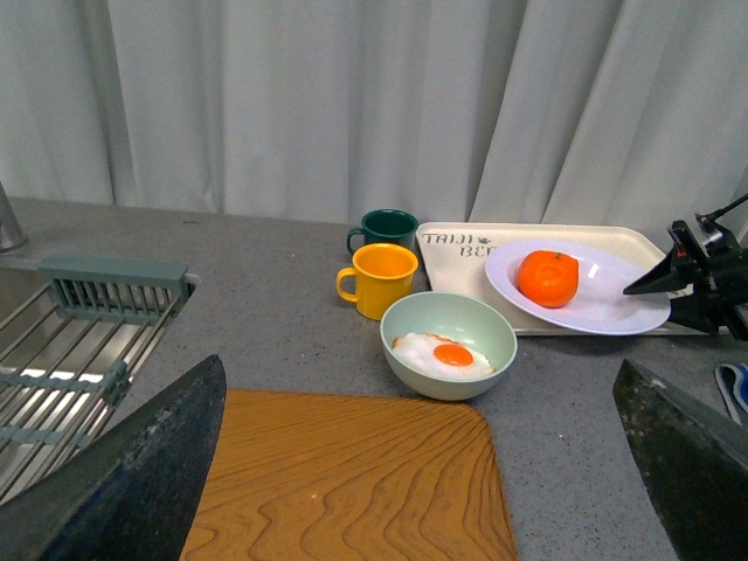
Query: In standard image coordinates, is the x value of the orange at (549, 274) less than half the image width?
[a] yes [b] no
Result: [b] no
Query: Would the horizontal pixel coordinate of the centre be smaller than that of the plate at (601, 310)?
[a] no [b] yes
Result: [b] yes
